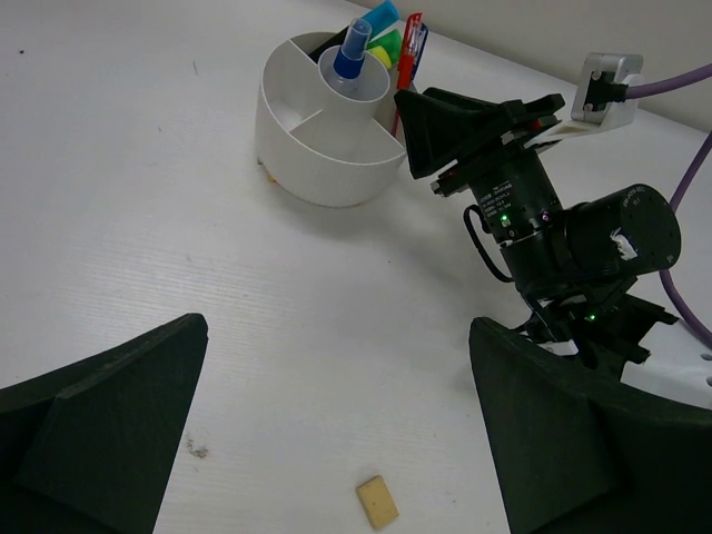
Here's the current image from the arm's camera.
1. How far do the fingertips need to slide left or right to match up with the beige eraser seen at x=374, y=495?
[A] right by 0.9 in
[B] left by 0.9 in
A
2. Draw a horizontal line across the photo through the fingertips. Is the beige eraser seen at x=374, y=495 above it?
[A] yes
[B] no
B
